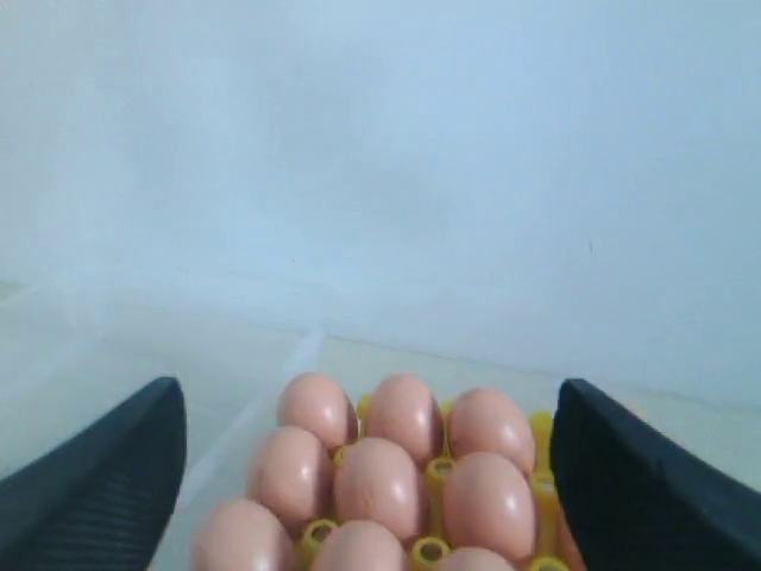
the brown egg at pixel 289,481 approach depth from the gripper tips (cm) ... 12
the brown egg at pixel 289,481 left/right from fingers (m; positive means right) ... -0.04
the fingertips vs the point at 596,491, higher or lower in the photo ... higher
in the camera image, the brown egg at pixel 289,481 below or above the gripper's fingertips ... below
